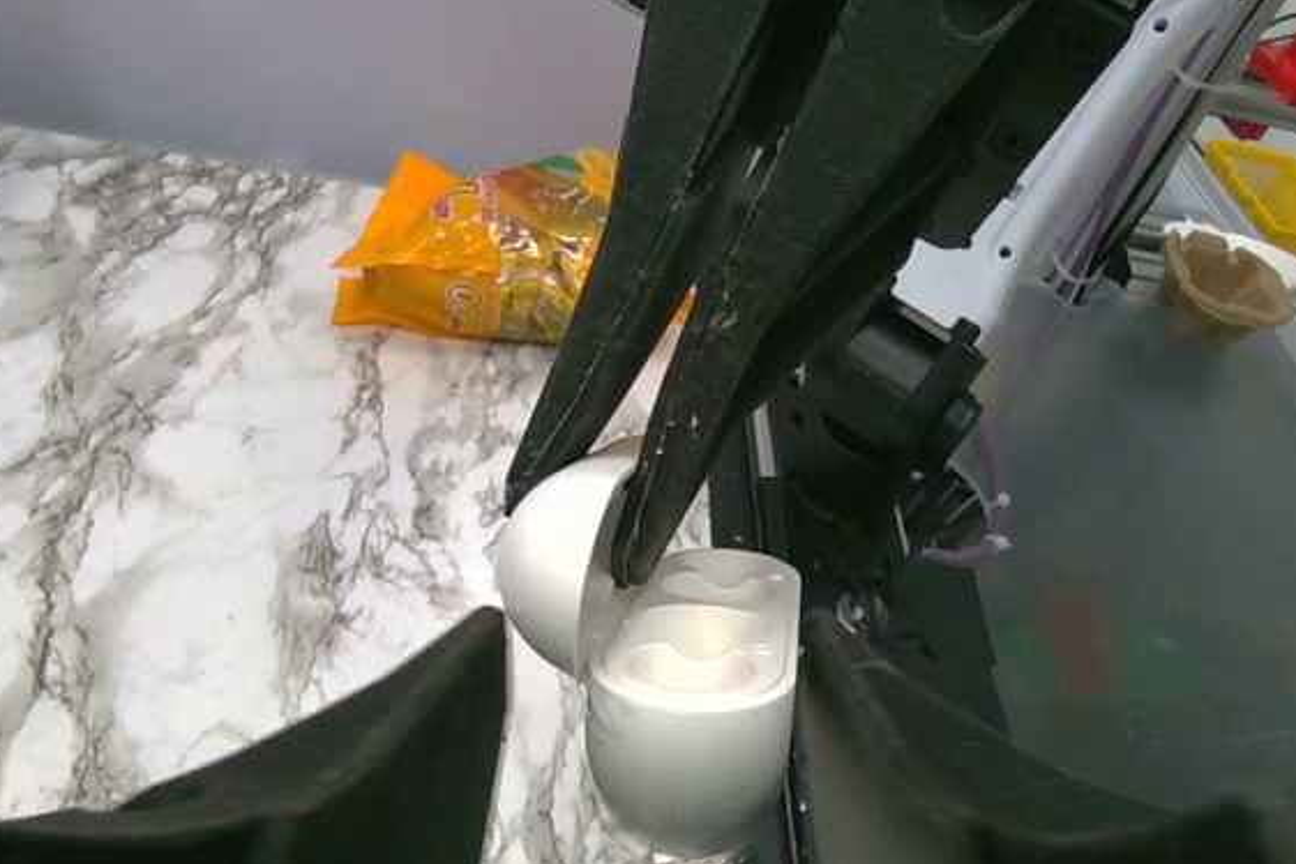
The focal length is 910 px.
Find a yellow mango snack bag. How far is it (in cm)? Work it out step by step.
Location: (483, 256)
Opposite edges: (469, 336), (476, 178)
Span in the image = √((476 - 469)² + (336 - 178)²) = 158 px
True span ≈ 9.4 cm
Distance from the camera = focal length · true span / span in the image = 910 · 9.4 / 158 = 54.1 cm
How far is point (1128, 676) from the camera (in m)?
0.521
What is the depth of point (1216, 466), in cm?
66.7
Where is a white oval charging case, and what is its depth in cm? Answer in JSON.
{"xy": [681, 660], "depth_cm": 10.5}
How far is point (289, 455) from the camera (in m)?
0.485
